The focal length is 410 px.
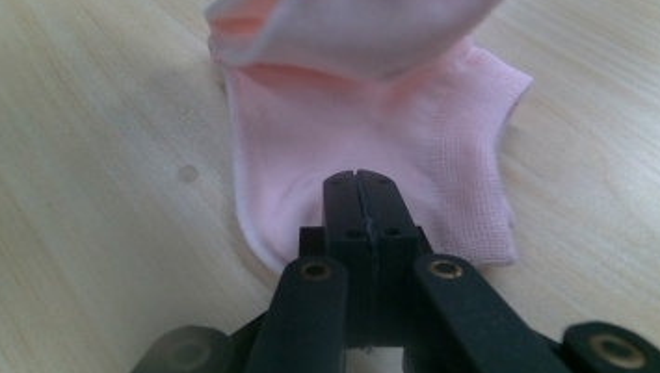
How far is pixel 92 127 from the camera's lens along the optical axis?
13.2cm

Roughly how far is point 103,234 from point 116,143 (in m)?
0.033

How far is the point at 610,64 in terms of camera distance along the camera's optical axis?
159mm

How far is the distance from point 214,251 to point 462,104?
0.079 meters

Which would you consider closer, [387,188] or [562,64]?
[387,188]

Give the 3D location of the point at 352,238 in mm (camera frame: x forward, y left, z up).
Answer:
(76, -4, -10)

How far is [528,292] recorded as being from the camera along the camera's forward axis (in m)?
0.109

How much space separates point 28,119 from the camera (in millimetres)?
133

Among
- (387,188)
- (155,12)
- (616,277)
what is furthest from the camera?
(155,12)

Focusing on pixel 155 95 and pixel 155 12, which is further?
pixel 155 12

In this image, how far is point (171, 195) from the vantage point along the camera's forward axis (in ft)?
0.392

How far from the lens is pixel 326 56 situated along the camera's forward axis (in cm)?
11.1

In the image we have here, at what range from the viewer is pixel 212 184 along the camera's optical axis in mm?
122

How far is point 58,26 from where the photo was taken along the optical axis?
0.159 m

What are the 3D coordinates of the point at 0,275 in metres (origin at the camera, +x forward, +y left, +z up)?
(0.105, 0.088, -0.024)

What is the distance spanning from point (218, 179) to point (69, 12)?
11.2 cm

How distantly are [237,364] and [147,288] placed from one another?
0.199 ft

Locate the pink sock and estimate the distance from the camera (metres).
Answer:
(372, 127), 0.118 metres
